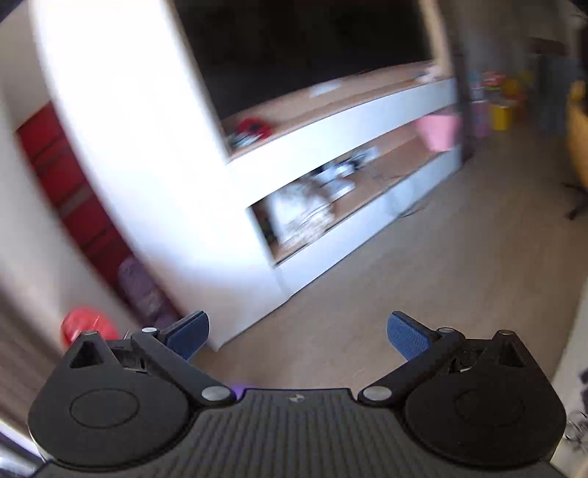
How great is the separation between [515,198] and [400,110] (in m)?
0.957

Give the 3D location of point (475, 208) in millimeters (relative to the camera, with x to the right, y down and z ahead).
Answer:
(1093, -241, 1409)

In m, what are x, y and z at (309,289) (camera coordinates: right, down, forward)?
(0.066, 0.205, 1.347)

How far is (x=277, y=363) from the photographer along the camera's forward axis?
106.4cm

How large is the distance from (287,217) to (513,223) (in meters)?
1.285

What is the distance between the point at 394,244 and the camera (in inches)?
55.44

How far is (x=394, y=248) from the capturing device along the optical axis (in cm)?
138.2

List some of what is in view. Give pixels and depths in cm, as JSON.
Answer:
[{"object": "white cabinet", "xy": [146, 147], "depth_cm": 76.9}]

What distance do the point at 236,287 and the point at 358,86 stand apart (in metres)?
1.222

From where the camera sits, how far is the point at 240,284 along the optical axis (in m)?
1.164

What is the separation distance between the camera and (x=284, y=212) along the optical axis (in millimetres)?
1251

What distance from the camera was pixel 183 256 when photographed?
981mm

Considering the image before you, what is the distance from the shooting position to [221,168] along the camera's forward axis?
0.943m

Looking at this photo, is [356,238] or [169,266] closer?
[169,266]

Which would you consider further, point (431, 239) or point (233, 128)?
point (431, 239)

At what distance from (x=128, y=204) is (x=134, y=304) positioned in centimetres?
55.3

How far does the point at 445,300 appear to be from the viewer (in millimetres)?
1039

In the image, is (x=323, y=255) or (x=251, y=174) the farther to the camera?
(x=323, y=255)
